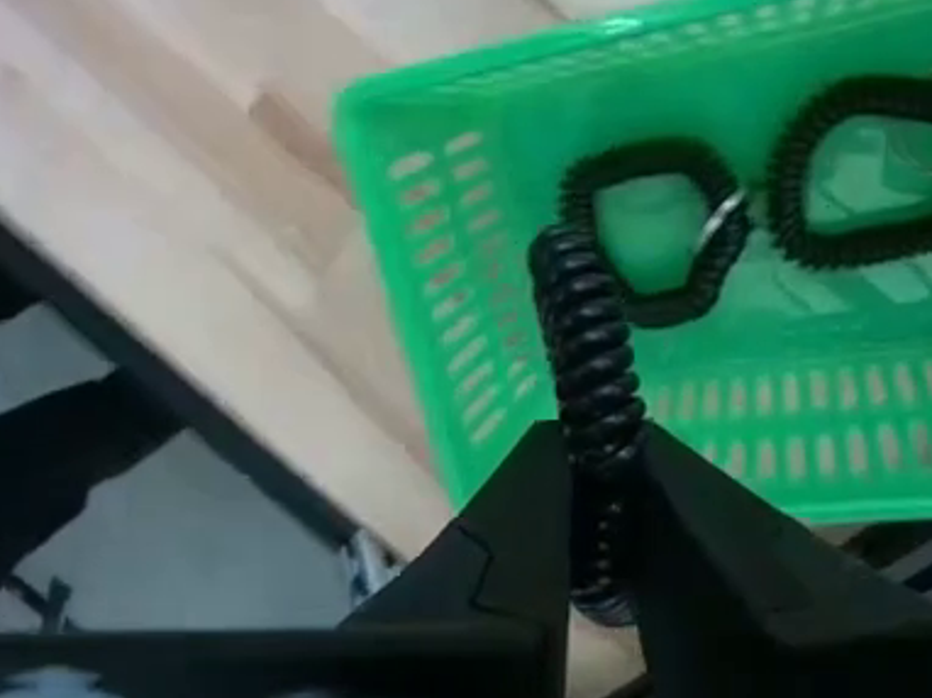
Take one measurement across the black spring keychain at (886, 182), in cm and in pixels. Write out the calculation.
True size ≈ 4.3 cm
Edge pixels: (886, 76), (886, 259)
Size in the image = 259 - 76 = 183 px
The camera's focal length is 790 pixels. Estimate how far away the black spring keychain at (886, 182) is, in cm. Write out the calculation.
Depth = focal length × true size / size in the image = 790 × 4.3 / 183 = 18.6 cm
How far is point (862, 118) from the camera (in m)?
0.19
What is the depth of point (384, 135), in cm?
17.3
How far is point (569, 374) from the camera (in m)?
0.10
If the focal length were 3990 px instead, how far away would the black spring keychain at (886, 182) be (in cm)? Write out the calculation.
Depth = focal length × true size / size in the image = 3990 × 4.3 / 183 = 93.8 cm
